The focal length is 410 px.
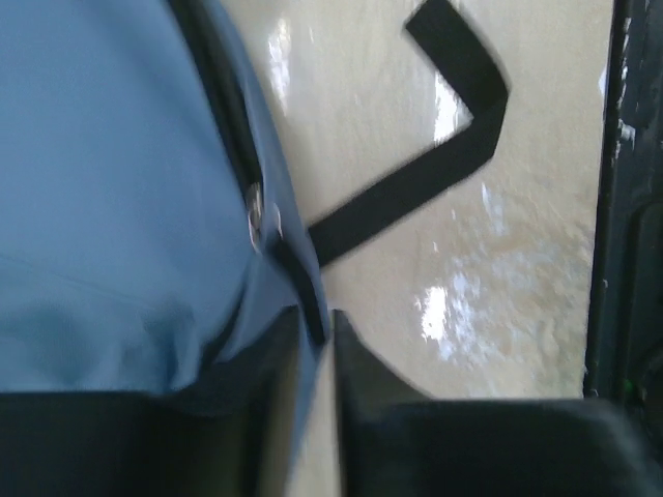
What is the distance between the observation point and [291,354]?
11.1cm

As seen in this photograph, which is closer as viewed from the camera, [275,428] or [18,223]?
[275,428]

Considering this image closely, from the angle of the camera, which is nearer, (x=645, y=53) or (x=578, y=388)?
(x=645, y=53)

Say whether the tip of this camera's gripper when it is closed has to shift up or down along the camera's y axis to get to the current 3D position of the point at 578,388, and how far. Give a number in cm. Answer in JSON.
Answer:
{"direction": "down", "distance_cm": 5.4}

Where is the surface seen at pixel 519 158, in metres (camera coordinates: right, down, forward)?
(0.097, -0.050, 0.215)

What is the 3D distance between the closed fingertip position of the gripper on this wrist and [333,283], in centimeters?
7.8

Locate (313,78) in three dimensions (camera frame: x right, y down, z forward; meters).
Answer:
(-0.013, -0.092, 0.212)

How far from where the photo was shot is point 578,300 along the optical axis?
223mm

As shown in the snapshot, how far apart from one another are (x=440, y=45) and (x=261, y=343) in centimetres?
18.2

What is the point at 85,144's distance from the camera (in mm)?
220

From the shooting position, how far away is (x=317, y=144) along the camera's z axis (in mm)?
217

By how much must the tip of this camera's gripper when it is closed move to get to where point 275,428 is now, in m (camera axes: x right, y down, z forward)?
(-0.005, 0.012, -0.064)

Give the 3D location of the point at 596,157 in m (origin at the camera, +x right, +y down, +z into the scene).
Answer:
(0.138, -0.050, 0.213)

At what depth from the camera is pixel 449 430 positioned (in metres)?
0.031

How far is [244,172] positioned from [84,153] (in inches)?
3.66

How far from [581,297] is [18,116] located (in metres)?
0.326

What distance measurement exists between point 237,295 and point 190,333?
0.038 m

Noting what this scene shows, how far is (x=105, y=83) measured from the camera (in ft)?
0.699

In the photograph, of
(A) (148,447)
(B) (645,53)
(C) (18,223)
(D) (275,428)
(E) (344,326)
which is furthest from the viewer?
(C) (18,223)

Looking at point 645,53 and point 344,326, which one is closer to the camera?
point 344,326

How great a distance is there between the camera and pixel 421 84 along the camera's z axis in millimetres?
212

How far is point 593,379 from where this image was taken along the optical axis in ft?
0.744

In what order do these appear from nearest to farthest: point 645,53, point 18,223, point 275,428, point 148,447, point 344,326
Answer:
point 148,447, point 275,428, point 344,326, point 645,53, point 18,223

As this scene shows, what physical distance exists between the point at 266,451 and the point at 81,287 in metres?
0.209

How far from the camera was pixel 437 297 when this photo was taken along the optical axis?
225mm

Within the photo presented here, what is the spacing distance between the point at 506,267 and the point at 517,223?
0.082 ft

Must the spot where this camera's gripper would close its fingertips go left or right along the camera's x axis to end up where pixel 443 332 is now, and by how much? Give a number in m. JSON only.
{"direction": "right", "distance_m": 0.068}
